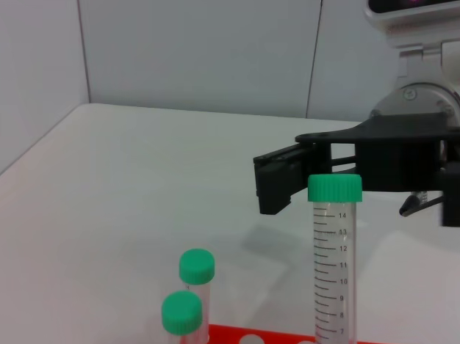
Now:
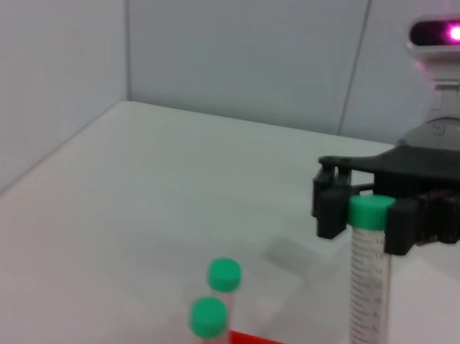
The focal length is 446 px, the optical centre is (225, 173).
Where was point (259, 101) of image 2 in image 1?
[224, 91]
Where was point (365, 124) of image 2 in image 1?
[333, 105]
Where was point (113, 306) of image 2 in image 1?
[87, 314]
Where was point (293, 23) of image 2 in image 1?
[251, 9]
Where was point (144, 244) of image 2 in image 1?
[116, 247]
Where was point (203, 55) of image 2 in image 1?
[163, 49]
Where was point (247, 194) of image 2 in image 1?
[220, 185]
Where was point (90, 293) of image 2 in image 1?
[60, 304]
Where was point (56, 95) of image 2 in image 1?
[9, 102]
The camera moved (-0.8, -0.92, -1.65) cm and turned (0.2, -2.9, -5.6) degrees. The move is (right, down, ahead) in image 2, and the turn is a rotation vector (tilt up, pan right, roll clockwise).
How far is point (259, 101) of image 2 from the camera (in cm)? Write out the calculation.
Same point in image 1: (224, 91)
Lens distortion: small
Corrected for the turn = (224, 91) rotated by (-0.2, 2.9, 5.6) degrees = (254, 94)
Parallax in y = 94 - 101 = -7 px, too small to triangulate
Depth by eye ≈ 76.9 cm
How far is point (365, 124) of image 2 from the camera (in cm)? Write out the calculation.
Same point in image 1: (333, 105)
Lens distortion: small
Corrected for the turn = (333, 105) rotated by (-0.2, 2.9, 5.6) degrees = (363, 118)
Parallax in y = 118 - 124 = -6 px, too small to triangulate
Depth by eye ≈ 76.8 cm
